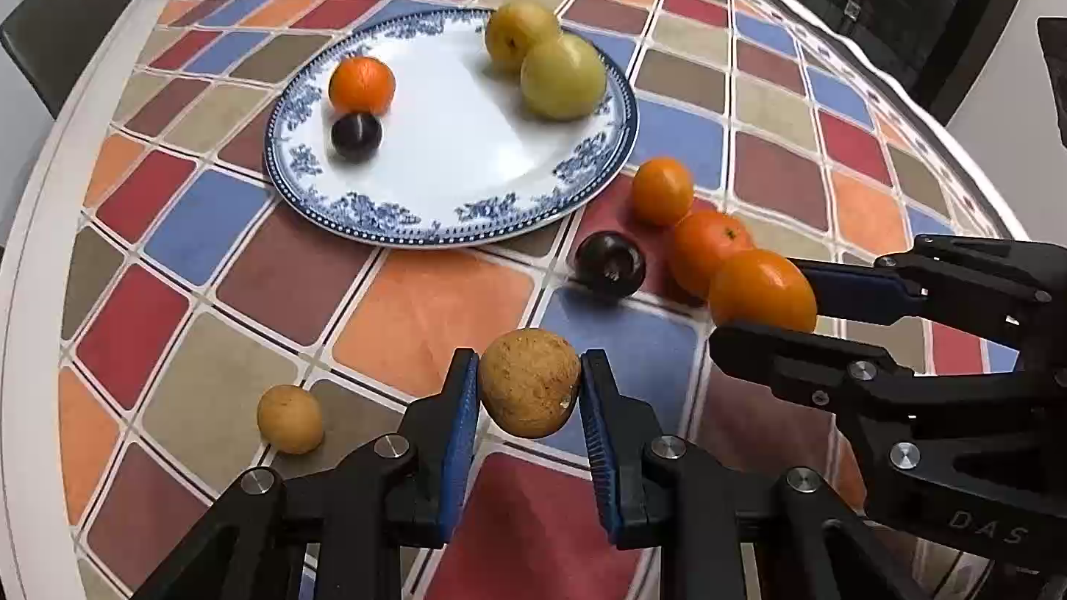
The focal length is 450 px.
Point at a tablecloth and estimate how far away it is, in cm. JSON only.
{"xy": [431, 308], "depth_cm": 18.6}
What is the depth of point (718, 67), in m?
0.315
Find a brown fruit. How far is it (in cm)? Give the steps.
Location: (529, 381)
Endpoints: (529, 328), (529, 438)
Size in the image = 438 − 328 = 110 px
Real size ≈ 2.8 cm
Depth = focal length × real size ÷ size in the image = 450 × 2.8 ÷ 110 = 11.5 cm
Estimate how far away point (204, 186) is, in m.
0.218
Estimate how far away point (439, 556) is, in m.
0.130
